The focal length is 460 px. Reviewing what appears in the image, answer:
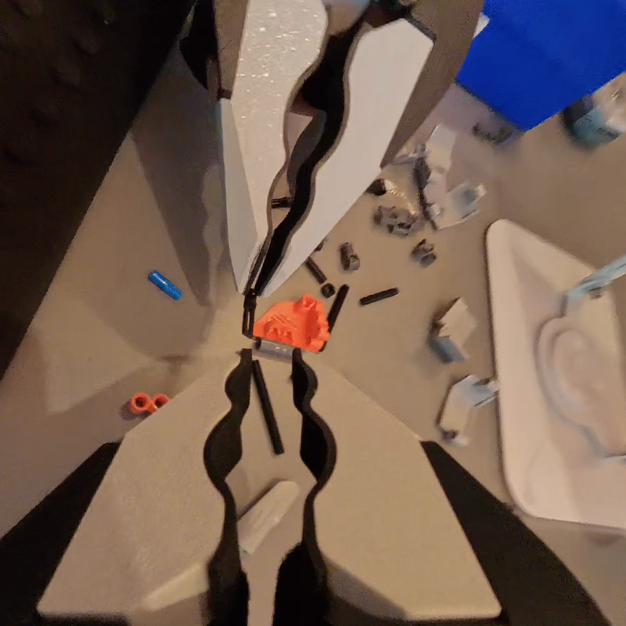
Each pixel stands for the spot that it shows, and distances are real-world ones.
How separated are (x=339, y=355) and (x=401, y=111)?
120 mm

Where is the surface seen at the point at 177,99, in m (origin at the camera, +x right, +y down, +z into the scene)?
(-0.072, -0.107, 0.259)

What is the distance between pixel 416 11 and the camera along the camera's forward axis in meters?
0.17

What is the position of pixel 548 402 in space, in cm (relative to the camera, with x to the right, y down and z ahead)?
(17.0, 7.0, 34.2)

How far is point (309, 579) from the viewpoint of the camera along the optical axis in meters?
0.19

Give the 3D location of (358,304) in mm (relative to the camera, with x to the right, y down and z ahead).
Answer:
(26, -2, 277)

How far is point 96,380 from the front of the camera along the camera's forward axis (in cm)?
17.7

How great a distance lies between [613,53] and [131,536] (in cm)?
46.6

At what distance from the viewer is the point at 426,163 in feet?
1.14

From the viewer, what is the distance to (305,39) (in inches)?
6.36

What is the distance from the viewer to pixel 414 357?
0.940 ft

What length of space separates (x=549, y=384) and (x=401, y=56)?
261mm

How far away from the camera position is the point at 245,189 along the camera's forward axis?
166 mm

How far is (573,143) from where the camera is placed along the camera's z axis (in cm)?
53.0

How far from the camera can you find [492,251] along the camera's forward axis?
370 millimetres
